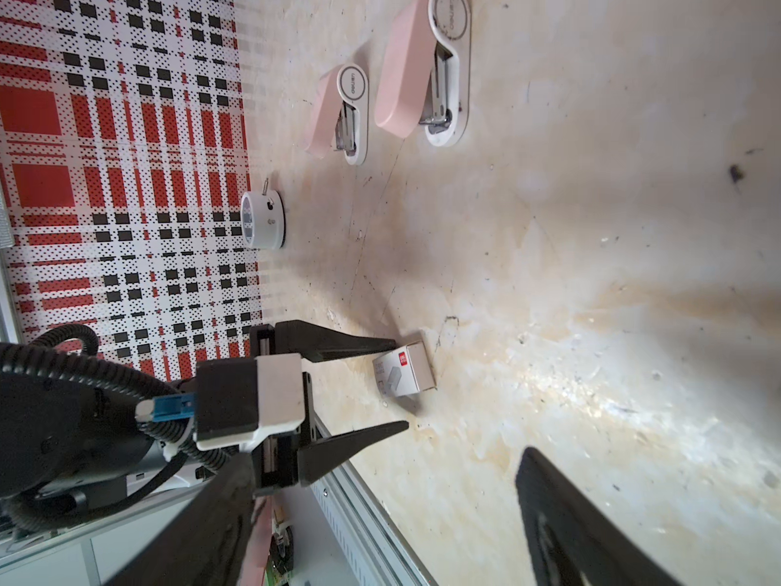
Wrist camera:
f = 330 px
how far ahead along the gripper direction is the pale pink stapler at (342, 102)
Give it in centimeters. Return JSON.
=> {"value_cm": 22.4}
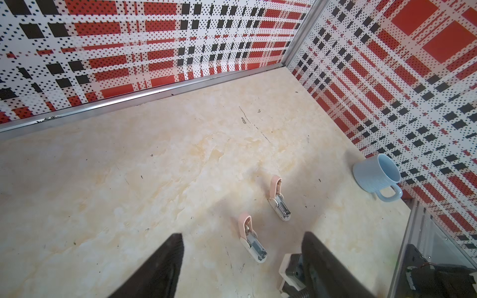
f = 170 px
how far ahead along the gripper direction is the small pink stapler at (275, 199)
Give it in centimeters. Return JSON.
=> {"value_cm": 24.8}
